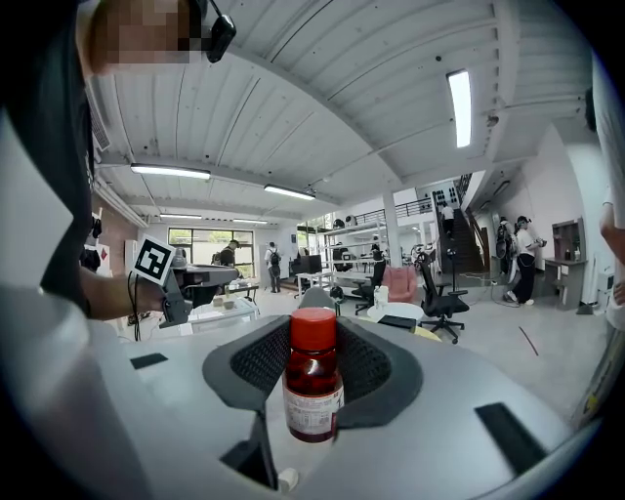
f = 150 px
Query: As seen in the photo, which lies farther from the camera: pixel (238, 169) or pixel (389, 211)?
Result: pixel (389, 211)
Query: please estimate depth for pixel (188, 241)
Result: 490cm
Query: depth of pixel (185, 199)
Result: 328cm
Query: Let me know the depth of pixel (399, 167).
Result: 261cm
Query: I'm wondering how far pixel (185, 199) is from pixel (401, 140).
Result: 509cm
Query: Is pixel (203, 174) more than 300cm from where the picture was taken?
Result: no
